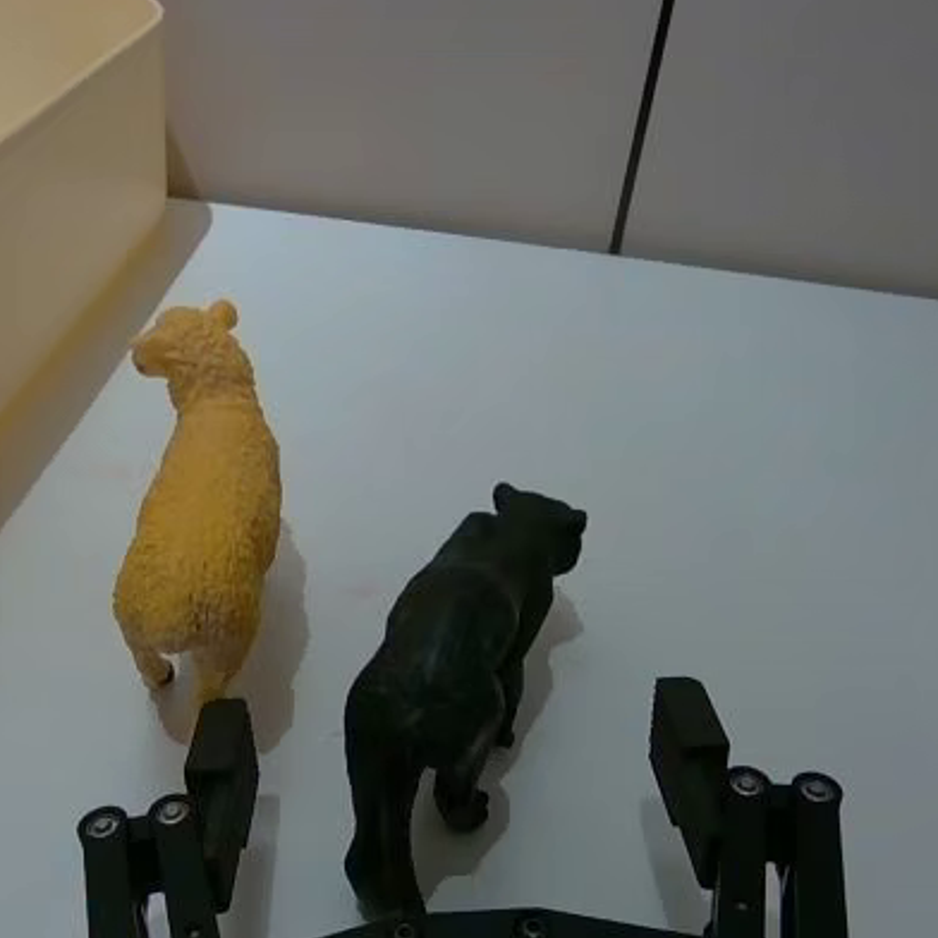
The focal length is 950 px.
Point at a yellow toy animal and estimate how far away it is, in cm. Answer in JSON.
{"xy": [206, 527], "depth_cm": 17.9}
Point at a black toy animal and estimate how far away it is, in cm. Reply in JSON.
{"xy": [424, 719], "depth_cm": 16.4}
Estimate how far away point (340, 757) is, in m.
0.20
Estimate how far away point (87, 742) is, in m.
0.20
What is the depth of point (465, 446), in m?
0.29
